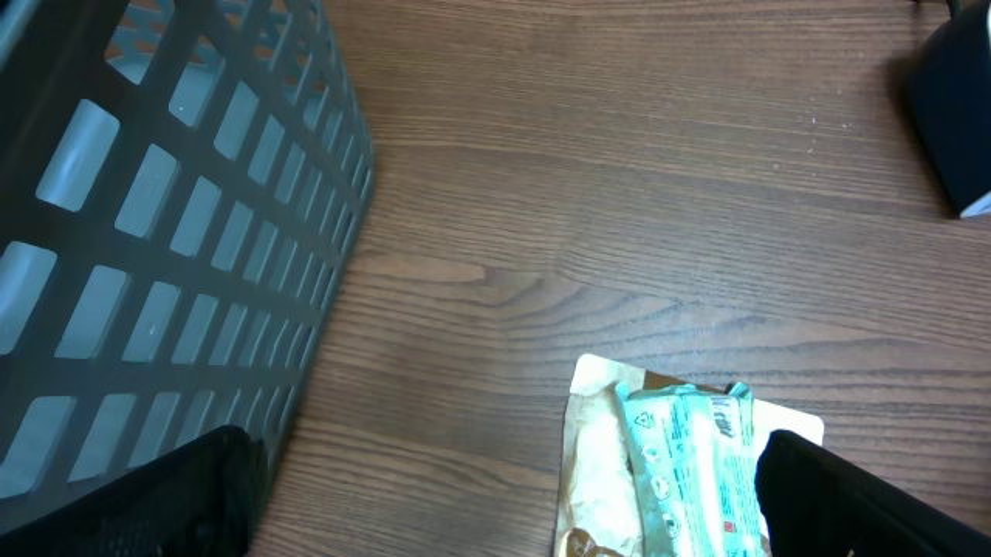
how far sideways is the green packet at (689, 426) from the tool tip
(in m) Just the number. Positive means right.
0.109

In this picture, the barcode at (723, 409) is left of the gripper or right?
right

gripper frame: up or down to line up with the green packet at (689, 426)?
down

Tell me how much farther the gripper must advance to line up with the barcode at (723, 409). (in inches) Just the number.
6.2

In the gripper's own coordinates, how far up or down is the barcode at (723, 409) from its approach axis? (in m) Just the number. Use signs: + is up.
-0.123

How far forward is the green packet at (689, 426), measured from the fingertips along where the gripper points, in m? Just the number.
0.148

